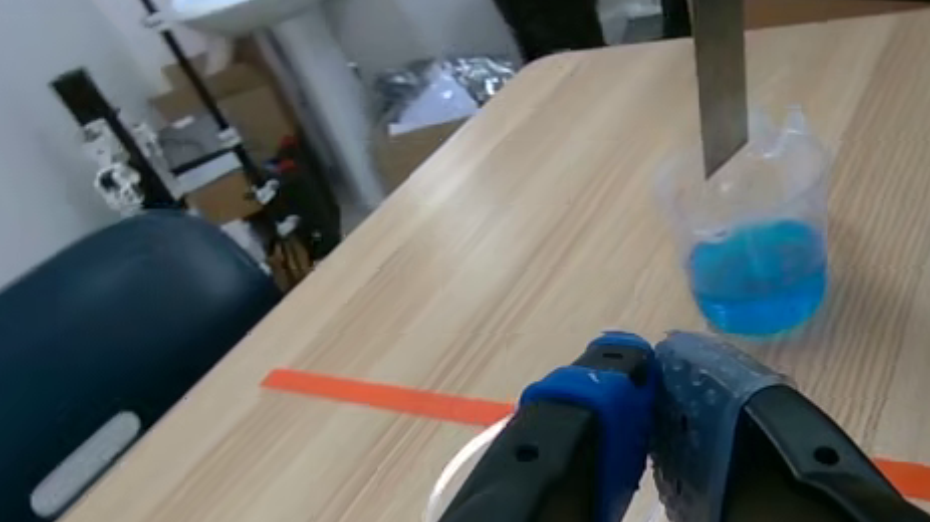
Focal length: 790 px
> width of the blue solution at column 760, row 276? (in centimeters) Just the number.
7.2
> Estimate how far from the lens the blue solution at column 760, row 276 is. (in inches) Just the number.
16.1
